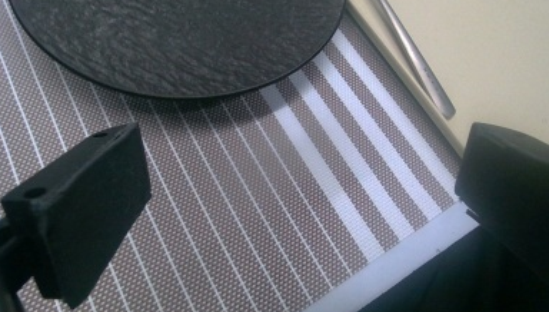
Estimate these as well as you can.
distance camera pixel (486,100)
0.211 m
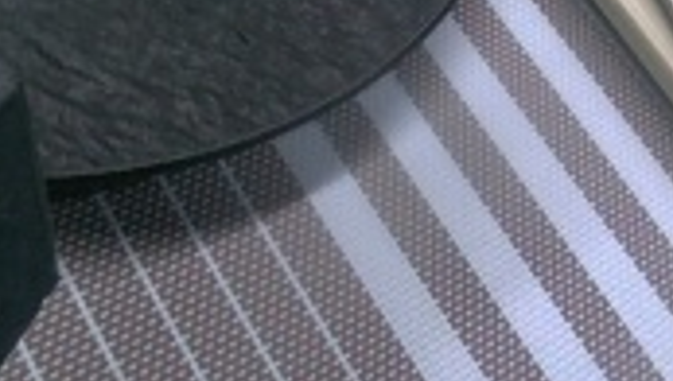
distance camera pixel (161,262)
0.174 m
